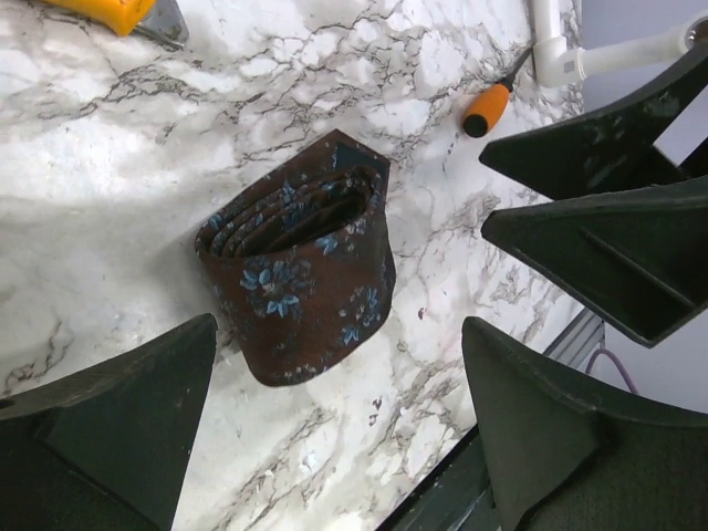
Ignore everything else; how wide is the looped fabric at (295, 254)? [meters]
0.084 m or so.

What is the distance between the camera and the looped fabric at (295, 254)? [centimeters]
Roughly 17.1 cm from the viewpoint.

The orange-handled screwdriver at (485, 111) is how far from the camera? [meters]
Close to 0.365 m.

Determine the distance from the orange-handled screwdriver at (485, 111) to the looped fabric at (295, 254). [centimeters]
Estimated: 26.8 cm.

